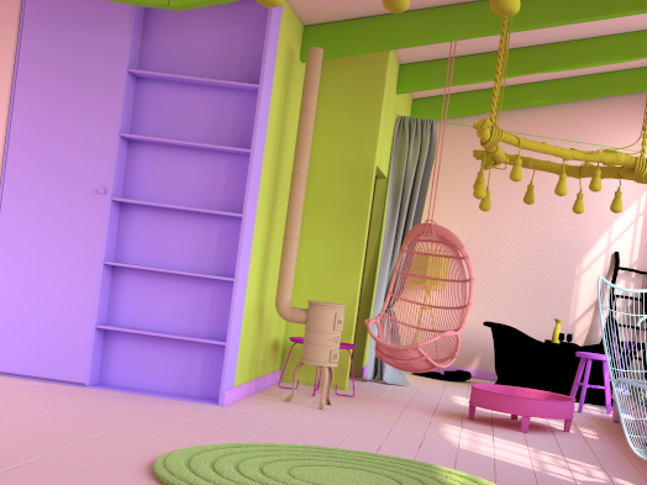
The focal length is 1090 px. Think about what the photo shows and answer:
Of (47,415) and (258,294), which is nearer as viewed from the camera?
(47,415)

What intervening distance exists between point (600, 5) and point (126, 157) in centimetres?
398

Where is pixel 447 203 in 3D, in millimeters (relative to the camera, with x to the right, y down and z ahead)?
(1506, -478, 13250)

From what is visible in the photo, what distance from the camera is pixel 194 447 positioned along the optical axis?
5.91m

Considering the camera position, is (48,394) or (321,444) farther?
(48,394)

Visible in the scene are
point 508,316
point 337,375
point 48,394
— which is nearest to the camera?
point 48,394

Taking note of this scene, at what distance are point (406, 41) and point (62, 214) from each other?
311 cm

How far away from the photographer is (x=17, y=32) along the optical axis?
8343mm

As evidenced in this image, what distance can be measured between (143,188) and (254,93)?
110cm

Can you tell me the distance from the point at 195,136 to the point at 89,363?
1852 millimetres

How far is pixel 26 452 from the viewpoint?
5526 mm

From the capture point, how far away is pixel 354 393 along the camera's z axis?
9.96 meters

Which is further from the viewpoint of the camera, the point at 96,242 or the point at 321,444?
the point at 96,242

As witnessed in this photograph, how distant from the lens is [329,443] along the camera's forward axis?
6903 millimetres

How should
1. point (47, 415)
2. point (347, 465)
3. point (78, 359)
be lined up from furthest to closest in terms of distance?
point (78, 359), point (47, 415), point (347, 465)

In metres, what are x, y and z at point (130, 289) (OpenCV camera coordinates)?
(-1.44, 0.36, 8.38)

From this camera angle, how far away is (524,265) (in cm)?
1309

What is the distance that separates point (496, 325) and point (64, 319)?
17.4ft

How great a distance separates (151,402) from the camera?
25.5 feet

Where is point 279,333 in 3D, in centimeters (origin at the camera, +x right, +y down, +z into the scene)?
(-39, 83, 992)

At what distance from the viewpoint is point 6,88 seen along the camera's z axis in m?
8.33

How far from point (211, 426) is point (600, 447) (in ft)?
10.3

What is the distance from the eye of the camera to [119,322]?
838cm
